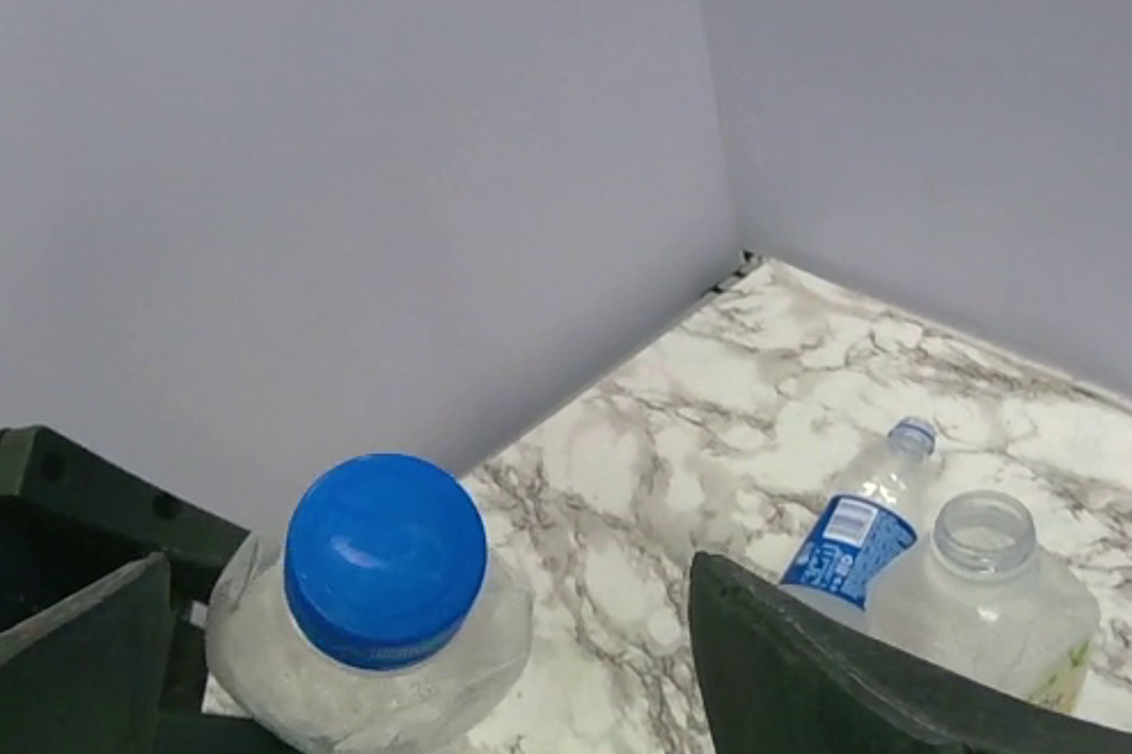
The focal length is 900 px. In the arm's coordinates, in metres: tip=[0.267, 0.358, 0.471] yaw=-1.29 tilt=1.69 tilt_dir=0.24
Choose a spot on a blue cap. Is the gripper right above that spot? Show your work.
Blue cap: pixel (386, 542)
Going straight down, the gripper lands at: (425, 580)
Error right in the picture ≈ 0.002 m
Error up in the picture ≈ -0.010 m (measured in the arm's xy plane; from this camera angle, the point appears above the landing spot)
Picture right, in the arm's axes = (cos(yaw), sin(yaw)) = (cos(-1.29), sin(-1.29)) = (0.277, -0.961)
Picture up, in the arm's axes = (-sin(yaw), cos(yaw)) = (0.961, 0.277)
Move = error right × picture right + error up × picture up = 0.002 × (0.277, -0.961) + (-0.010) × (0.961, 0.277) = (-0.009, -0.005) m
New position = tip + move = (0.267, 0.358) + (-0.009, -0.005) = (0.258, 0.353) m
Length of the move = √((-0.009)² + (-0.005)²) = 0.010 m
Lined up (within 0.02 m)? 0.010 < 0.02, so yes
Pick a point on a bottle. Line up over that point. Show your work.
Bottle: pixel (981, 603)
Going straight down, the gripper lands at: (425, 580)
Error right in the picture ≈ 0.157 m
Error up in the picture ≈ 0.140 m (measured in the arm's xy plane; from this camera angle, the point appears below the landing spot)
Picture right, in the arm's axes = (cos(yaw), sin(yaw)) = (cos(-1.29), sin(-1.29)) = (0.277, -0.961)
Picture up, in the arm's axes = (-sin(yaw), cos(yaw)) = (0.961, 0.277)
Move = error right × picture right + error up × picture up = 0.157 × (0.277, -0.961) + 0.140 × (0.961, 0.277) = (0.178, -0.112) m
New position = tip + move = (0.267, 0.358) + (0.178, -0.112) = (0.445, 0.246) m
Length of the move = √(0.178² + (-0.112)²) = 0.210 m
Lined up before the move (within 0.02 m)? 0.210 ≥ 0.02, so no
